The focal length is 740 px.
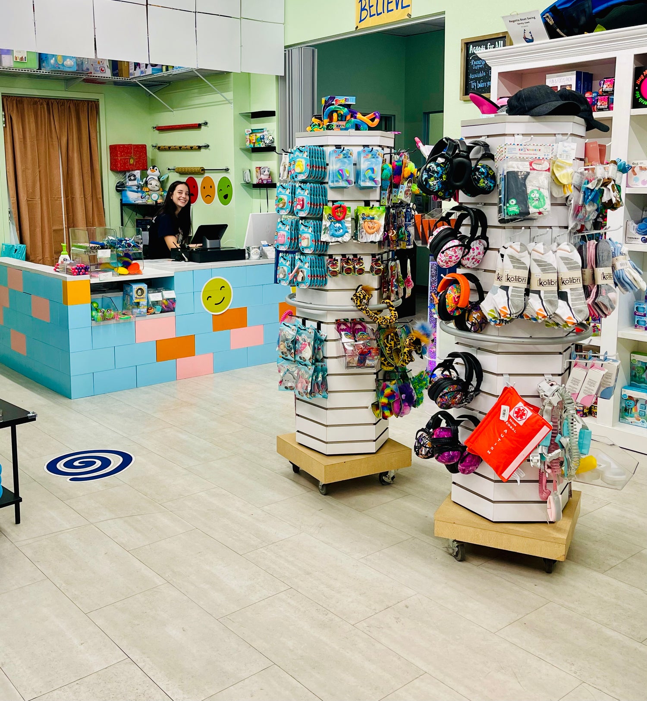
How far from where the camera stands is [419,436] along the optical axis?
3.02 metres

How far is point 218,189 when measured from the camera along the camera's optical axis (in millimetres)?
8344

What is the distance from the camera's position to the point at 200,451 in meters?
4.37

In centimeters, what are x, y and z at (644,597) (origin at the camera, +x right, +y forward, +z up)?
(122, 279, -94)

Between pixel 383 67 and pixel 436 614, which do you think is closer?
pixel 436 614

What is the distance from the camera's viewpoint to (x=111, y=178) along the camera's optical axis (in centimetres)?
920

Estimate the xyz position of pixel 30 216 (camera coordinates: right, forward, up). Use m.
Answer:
(-3.41, 8.59, 1.57)

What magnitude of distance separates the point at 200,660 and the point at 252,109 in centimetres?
669

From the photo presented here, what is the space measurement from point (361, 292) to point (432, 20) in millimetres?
3744

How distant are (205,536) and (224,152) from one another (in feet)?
19.0

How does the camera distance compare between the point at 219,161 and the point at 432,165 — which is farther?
the point at 219,161

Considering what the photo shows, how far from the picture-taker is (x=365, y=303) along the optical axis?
140 inches

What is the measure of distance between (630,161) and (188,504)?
10.4 feet

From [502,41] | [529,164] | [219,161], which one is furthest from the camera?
[219,161]

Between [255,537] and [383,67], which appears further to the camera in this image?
[383,67]

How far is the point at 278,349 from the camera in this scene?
3797 millimetres

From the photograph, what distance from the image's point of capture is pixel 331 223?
344 cm

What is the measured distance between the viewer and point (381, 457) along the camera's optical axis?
3.77 meters

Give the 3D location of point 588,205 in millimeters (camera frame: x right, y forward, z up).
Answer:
(984, 2729, 538)

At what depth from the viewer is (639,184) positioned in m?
4.22

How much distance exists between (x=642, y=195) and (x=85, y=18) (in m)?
4.79

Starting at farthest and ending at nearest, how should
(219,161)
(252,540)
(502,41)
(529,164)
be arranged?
(219,161), (502,41), (252,540), (529,164)

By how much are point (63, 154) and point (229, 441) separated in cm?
569
